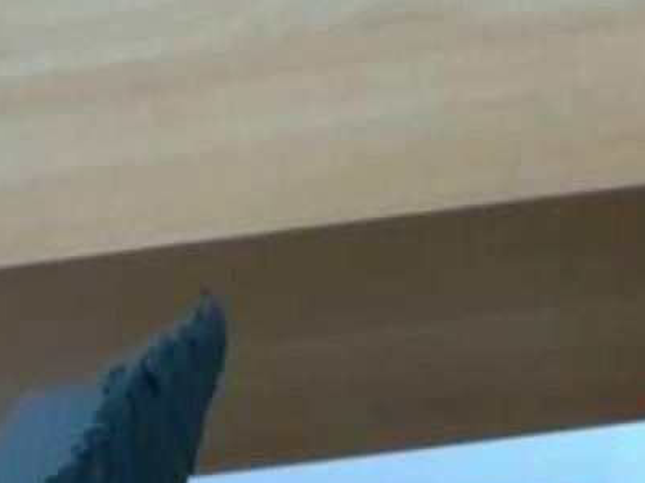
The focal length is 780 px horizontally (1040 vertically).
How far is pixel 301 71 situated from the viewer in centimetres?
24.7

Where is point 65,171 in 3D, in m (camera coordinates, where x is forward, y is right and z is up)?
(0.267, -0.078, 0.016)

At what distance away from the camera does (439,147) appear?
0.240 metres

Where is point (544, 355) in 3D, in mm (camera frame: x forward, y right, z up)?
(615, 181, -69)

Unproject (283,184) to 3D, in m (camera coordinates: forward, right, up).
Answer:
(0.253, -0.010, 0.013)

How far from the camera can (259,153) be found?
253mm

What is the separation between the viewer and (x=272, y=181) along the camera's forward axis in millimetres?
254

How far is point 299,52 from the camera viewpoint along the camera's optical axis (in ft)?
0.809

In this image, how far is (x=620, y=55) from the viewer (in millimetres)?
223

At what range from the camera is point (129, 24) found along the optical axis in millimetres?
258

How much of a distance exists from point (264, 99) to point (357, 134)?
0.096 feet

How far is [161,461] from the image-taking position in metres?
0.108

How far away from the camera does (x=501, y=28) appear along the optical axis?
0.761 ft
